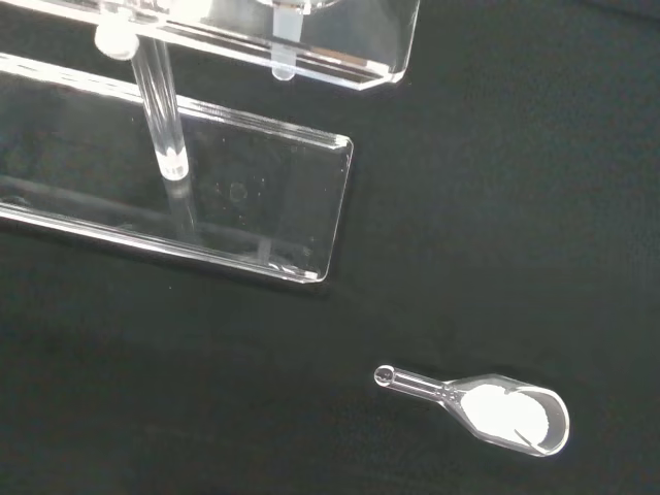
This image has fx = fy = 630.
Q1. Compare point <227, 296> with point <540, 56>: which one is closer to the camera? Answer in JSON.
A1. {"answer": "point <227, 296>"}

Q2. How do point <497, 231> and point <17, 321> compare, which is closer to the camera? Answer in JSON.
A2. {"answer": "point <17, 321>"}

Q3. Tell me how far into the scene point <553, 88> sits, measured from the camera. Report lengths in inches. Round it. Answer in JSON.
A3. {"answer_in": 17}

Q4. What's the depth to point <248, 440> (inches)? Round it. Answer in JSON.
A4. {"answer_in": 13}

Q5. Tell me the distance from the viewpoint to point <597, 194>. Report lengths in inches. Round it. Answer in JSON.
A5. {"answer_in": 16}

